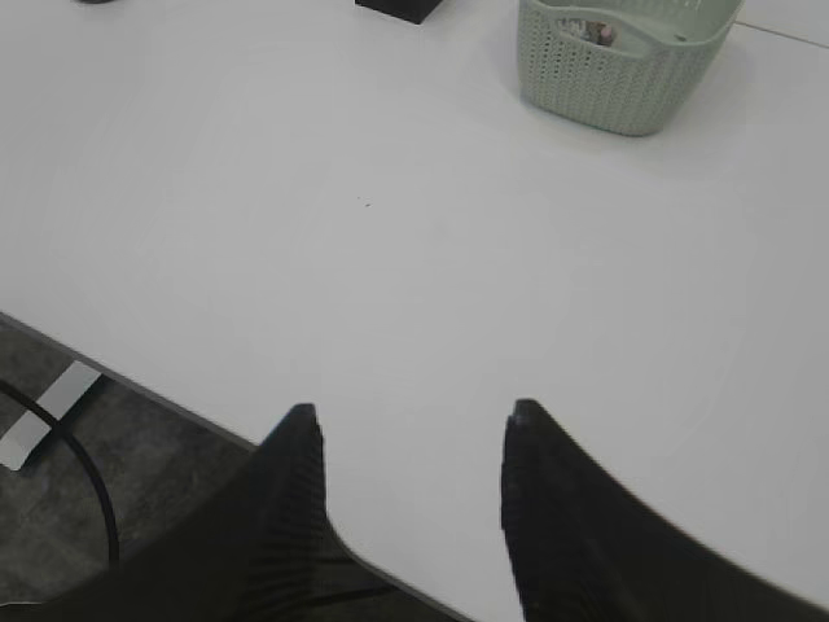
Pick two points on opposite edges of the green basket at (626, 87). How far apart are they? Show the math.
True size ≈ 13.5 cm
Edge pixels: (520, 68), (706, 68)
Size in pixels = 706 - 520 = 186 px
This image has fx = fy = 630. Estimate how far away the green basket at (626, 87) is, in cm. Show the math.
Distance from the camera = focal length * true size / size in pixels = 630 * 13.5 / 186 = 45.7 cm
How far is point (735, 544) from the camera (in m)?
0.323
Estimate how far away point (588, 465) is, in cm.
9.2
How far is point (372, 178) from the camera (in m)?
0.475
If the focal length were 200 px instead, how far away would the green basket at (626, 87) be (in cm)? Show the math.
Distance from the camera = focal length * true size / size in pixels = 200 * 13.5 / 186 = 14.5 cm
